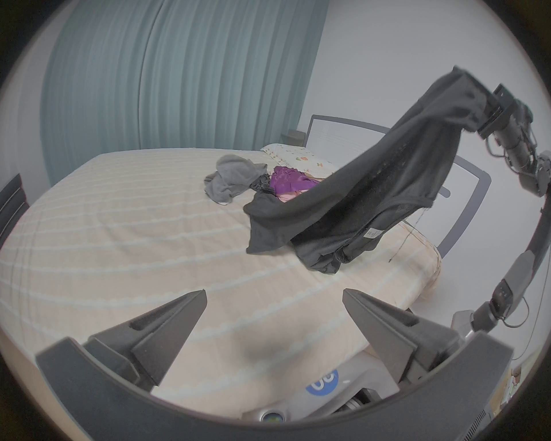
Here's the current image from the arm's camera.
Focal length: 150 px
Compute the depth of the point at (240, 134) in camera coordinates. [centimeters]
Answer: Somewhere near 143.2 centimeters.
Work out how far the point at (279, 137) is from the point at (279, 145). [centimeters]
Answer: Around 61.2 centimeters, point to point.
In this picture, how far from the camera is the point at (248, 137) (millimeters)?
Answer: 1488 millimeters, roughly.
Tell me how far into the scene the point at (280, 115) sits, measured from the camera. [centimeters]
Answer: Around 148.1 centimeters.
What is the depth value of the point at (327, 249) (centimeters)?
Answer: Depth: 27.6 centimeters.
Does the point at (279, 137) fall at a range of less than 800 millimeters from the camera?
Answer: Nope.
